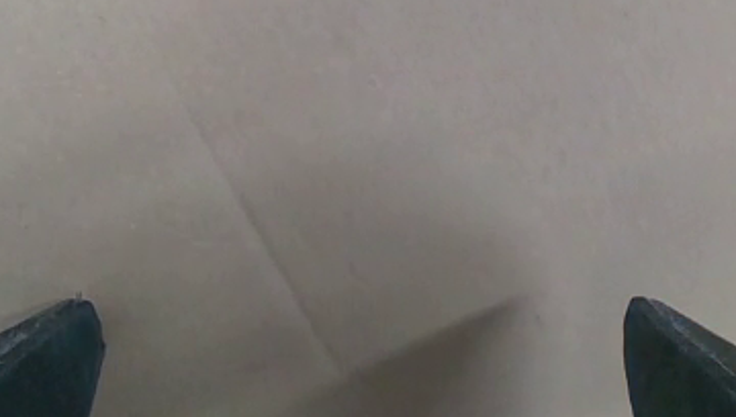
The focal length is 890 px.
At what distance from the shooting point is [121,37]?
0.151 meters

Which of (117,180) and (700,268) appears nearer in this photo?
(117,180)

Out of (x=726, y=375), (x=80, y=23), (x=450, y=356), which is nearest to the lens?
(x=726, y=375)

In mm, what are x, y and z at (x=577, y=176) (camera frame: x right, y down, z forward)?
(41, -6, 172)

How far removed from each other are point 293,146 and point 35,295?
5.1 cm

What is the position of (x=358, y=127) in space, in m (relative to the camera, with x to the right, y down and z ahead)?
(-0.002, -0.015, 0.161)

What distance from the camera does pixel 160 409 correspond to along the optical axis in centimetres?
15.9

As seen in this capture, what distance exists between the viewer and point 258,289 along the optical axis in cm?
16.0

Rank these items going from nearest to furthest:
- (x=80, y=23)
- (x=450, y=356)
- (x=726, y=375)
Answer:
(x=726, y=375) → (x=80, y=23) → (x=450, y=356)

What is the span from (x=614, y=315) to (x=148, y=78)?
101 mm

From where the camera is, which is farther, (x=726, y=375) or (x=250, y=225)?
(x=250, y=225)

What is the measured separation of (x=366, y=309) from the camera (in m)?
0.165

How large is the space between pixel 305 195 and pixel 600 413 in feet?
0.248

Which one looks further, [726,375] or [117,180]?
[117,180]

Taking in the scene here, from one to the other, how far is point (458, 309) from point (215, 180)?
0.052m

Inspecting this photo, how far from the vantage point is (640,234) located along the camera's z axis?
17.6 cm

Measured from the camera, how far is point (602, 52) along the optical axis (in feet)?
0.558

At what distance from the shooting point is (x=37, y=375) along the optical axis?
0.124 metres

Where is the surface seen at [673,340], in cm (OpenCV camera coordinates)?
(4.3, 1.8, 12.2)

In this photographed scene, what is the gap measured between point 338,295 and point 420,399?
1.04 inches

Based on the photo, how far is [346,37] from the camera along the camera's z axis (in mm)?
159

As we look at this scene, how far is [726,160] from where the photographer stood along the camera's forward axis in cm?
17.9

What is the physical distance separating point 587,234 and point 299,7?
7.1 centimetres
